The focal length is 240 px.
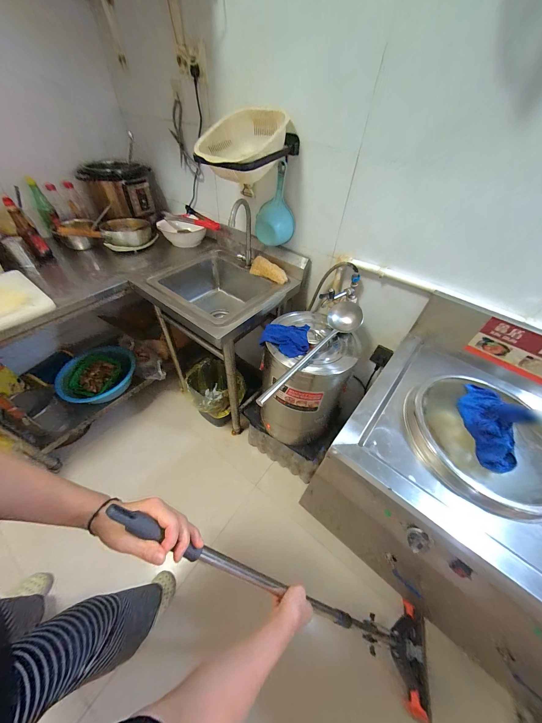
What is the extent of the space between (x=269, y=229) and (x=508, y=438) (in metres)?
0.926

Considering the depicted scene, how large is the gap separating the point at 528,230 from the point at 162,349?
57.39 inches

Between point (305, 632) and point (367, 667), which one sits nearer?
point (367, 667)

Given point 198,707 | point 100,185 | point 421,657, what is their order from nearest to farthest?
point 198,707 → point 421,657 → point 100,185

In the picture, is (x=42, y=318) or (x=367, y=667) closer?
(x=42, y=318)

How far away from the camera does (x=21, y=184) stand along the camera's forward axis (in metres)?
0.907

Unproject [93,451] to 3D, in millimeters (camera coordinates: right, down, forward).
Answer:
(-879, 442, 1199)

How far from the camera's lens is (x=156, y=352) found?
4.489ft

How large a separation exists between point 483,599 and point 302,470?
26.33 inches

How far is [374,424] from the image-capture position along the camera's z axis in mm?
578

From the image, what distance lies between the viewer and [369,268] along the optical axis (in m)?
0.793

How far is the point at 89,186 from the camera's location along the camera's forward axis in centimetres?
100.6

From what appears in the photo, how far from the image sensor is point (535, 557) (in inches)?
16.72

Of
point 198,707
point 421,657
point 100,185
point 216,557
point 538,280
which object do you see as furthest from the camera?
point 100,185

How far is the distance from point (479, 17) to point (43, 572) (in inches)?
81.09

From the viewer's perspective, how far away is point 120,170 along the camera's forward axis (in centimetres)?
98.0

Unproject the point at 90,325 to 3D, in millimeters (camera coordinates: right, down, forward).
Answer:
(-1003, -201, 1346)

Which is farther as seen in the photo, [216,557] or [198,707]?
[216,557]

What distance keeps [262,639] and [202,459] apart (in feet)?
3.146

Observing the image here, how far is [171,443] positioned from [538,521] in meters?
1.338

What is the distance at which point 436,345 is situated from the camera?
777 millimetres

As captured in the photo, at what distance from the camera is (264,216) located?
0.895 metres

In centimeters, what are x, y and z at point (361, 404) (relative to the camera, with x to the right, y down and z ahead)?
(22.5, 10.8, 60.4)
